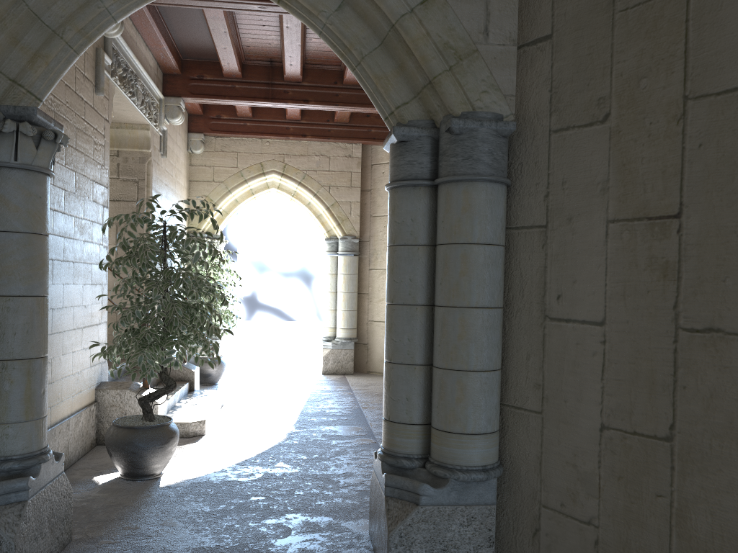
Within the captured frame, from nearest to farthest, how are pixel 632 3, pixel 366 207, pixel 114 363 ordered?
1. pixel 632 3
2. pixel 114 363
3. pixel 366 207

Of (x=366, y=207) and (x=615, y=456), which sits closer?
(x=615, y=456)

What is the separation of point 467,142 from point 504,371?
88cm

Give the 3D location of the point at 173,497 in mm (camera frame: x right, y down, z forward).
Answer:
(-1020, 996, 3328)

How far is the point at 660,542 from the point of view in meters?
1.95

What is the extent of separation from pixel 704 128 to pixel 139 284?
122 inches

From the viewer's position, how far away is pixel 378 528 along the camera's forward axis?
102 inches

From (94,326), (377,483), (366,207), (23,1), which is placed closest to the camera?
(23,1)

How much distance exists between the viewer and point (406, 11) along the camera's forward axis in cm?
229

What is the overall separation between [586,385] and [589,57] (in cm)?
111

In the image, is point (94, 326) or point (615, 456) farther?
point (94, 326)

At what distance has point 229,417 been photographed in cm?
533

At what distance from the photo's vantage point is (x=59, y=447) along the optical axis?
3.63 metres

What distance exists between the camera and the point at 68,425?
12.4 ft

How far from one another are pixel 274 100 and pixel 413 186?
435 cm

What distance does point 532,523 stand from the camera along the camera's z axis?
2.36 meters

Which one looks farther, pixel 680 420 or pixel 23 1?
pixel 23 1

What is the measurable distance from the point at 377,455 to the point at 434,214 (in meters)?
0.99

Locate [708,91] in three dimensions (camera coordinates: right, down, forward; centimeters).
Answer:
(98, -62, 183)

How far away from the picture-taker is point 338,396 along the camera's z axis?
6518 millimetres

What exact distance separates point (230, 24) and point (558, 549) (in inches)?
182

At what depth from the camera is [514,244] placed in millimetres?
2437

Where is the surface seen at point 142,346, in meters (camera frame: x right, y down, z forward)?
(-1.26, 0.23, 3.55)
